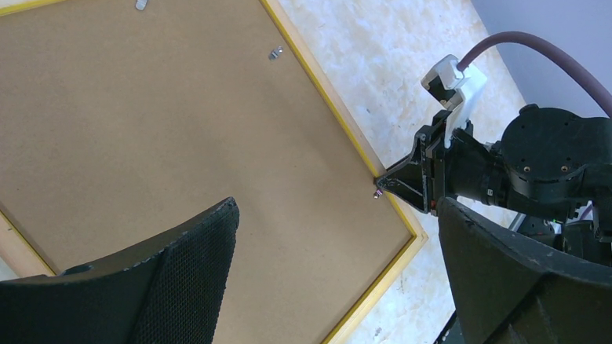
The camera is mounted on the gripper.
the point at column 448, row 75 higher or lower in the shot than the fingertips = higher
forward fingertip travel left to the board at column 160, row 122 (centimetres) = 16
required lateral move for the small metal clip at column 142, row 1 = left
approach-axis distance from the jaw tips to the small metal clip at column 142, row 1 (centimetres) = 26
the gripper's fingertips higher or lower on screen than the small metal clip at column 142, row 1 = lower
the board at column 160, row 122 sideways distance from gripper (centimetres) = left by 17
